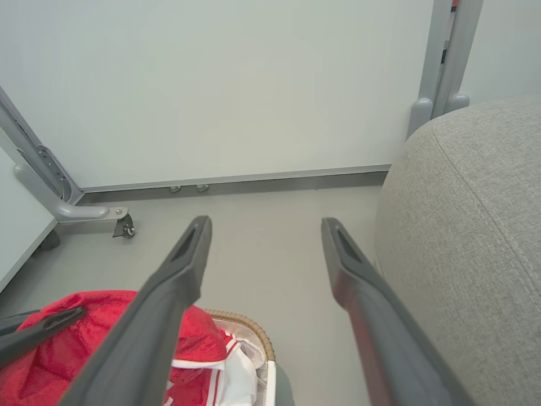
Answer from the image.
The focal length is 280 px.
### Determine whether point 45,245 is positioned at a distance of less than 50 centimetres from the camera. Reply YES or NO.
NO

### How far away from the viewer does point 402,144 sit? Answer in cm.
roughly 64.6 centimetres

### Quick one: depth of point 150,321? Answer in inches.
roughly 2.6 inches

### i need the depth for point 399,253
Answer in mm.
roughly 329 millimetres

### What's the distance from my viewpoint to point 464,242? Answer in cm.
roughly 23.1 centimetres

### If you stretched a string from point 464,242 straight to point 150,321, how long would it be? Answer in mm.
roughly 249 millimetres

